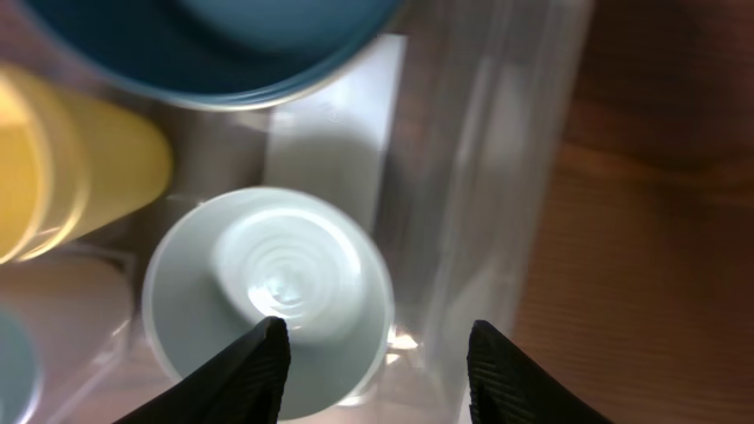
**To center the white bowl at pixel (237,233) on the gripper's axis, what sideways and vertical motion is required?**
Left by 0.080 meters; down by 0.034 meters.

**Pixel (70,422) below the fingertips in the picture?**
Yes.

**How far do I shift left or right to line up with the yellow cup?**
Left by 0.116 meters.

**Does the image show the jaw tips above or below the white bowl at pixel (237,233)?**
Below.

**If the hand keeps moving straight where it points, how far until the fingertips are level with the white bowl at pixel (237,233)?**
Approx. 0.125 meters.

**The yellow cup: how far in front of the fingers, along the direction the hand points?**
Approx. 0.075 meters.

